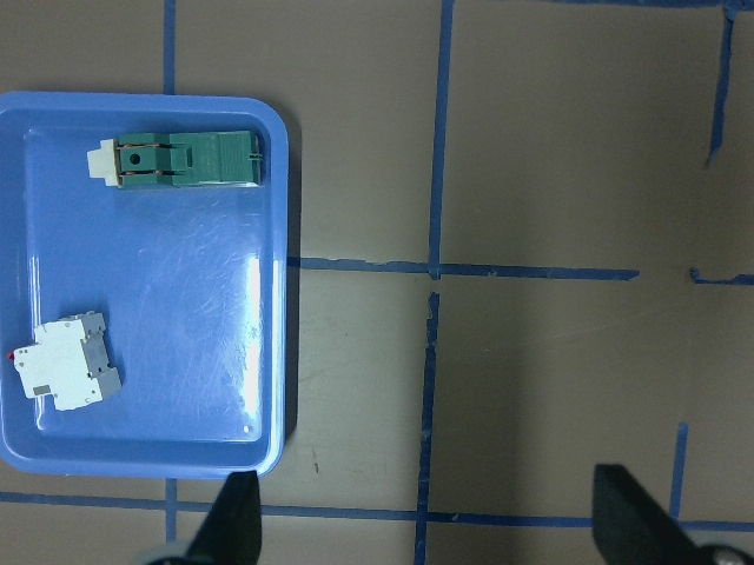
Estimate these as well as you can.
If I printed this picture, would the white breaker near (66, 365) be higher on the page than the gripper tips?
Yes.
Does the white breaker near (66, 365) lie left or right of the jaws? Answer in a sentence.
With the gripper as reference, the white breaker near (66, 365) sits to the left.
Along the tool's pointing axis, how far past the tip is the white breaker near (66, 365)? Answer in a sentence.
The fingertips would come level with the white breaker near (66, 365) after a forward move of 30.6 centimetres.
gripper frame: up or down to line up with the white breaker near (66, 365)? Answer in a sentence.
To aim directly at the white breaker near (66, 365), the end effector must shift, in its own frame, down.
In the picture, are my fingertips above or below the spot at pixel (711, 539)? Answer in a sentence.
In the picture, the fingertips are above the spot at pixel (711, 539).
